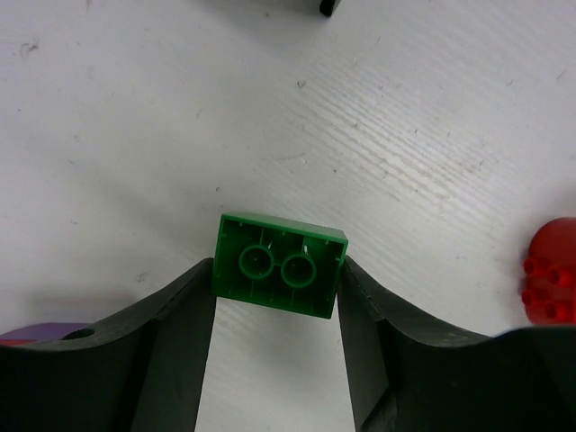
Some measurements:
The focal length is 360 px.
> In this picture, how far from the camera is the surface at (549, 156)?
around 0.17 m
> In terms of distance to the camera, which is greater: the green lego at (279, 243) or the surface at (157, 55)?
the surface at (157, 55)
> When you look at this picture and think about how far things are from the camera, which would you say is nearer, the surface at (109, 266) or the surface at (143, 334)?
the surface at (143, 334)
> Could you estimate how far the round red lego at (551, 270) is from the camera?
around 0.16 m
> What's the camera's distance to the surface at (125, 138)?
around 0.17 m
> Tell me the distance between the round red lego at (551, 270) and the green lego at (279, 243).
around 0.13 m
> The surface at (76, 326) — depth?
around 0.18 m
